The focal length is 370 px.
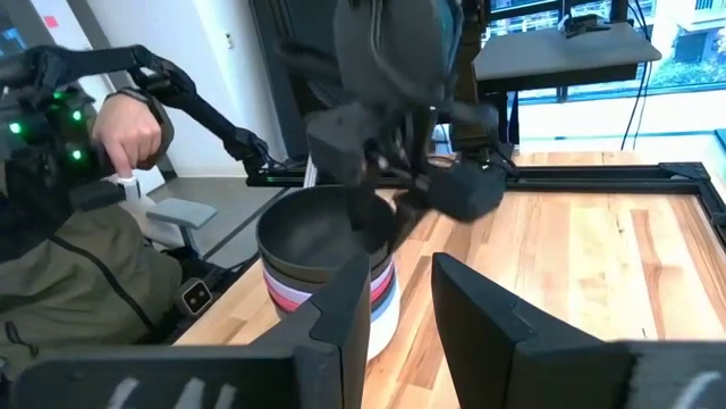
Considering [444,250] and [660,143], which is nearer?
[444,250]

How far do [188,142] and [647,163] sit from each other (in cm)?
376.9

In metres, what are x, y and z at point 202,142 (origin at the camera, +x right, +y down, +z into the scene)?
(-1.623, -0.612, 3.555)

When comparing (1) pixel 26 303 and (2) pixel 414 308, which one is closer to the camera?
(2) pixel 414 308

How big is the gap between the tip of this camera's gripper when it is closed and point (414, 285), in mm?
467

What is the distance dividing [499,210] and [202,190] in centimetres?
340.3

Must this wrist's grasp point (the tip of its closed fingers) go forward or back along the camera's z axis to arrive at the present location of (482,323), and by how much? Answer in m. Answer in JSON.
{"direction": "back", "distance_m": 0.040}

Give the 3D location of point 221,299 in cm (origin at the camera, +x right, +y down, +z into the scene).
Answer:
(-25.7, 16.2, 63.6)

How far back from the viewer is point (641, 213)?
1.955 ft

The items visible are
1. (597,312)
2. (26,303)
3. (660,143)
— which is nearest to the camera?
(597,312)

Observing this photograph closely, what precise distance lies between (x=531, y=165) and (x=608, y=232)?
24.3 centimetres

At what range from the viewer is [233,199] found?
3194 mm

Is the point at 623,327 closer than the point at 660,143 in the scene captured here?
Yes

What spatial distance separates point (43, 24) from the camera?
9.786 ft

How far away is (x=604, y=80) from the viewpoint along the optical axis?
0.90 meters

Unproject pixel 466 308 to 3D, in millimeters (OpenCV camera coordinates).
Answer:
(20, 21, 76)

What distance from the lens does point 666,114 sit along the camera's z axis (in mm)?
2800

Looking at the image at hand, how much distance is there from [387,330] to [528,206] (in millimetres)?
389

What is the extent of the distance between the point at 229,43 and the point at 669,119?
11.549ft

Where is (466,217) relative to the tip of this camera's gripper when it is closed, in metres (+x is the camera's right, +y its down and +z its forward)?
(0.071, -0.009, 0.198)

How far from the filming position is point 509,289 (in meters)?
0.52

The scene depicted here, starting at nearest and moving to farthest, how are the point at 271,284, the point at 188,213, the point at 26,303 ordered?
the point at 271,284
the point at 26,303
the point at 188,213

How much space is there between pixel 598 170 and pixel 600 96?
301.9 cm

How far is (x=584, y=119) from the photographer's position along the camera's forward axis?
9.943 feet

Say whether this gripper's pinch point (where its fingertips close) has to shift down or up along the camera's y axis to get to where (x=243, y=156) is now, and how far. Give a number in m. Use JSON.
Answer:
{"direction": "up", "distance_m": 0.152}

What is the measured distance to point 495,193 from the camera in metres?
0.29

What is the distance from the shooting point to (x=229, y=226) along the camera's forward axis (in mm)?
2763
